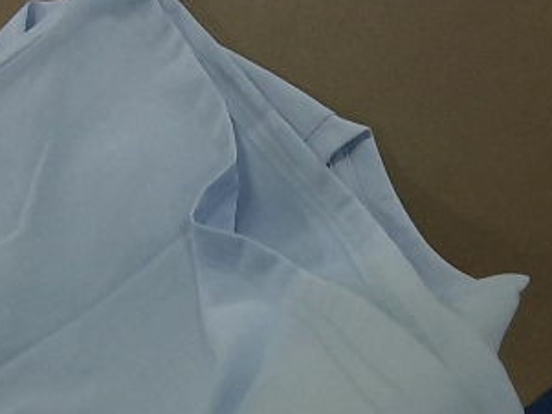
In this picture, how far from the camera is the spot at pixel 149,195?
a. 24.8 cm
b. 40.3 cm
b
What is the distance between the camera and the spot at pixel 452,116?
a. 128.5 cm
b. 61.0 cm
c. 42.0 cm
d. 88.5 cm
c
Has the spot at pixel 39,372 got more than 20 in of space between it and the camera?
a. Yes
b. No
b
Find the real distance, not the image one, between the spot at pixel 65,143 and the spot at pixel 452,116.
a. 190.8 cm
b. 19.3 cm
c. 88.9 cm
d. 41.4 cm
b
